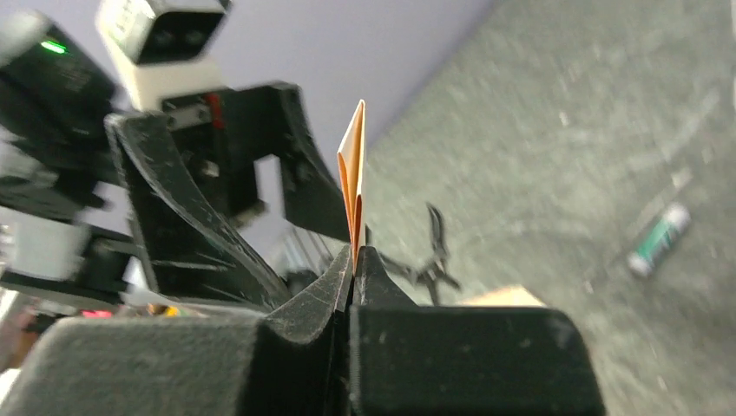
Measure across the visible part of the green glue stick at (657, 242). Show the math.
Physical size ≈ 9.3 cm
Edge pixels: (633, 272), (686, 208)
Apparent size = sqrt((686 - 633)^2 + (272 - 208)^2) = 83 px
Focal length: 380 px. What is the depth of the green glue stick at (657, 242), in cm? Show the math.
Distance = focal length * physical size / apparent size = 380 * 9.3 / 83 = 42.6 cm
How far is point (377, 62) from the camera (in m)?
0.762
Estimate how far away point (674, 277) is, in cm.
39.6
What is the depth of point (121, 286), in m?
0.476
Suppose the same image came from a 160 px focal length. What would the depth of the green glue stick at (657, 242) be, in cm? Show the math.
Distance = focal length * physical size / apparent size = 160 * 9.3 / 83 = 17.9 cm
